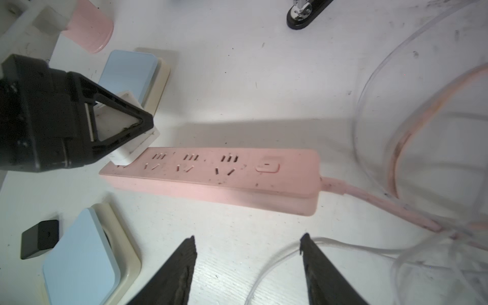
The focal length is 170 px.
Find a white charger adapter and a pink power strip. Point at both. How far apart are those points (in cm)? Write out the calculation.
White charger adapter: at (131, 150), depth ≈ 18.3 cm
Pink power strip: at (225, 174), depth ≈ 14.4 cm
Difference in the image plane ≈ 10.6 cm
Depth difference = 18.3 − 14.4 = 3.9 cm
Straight-line distance = √(difference in the image plane² + depth difference²) = √(10.6² + 3.9²) = 11.3 cm
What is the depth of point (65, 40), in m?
0.467
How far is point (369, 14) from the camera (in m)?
0.220
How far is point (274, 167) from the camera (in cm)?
13.6
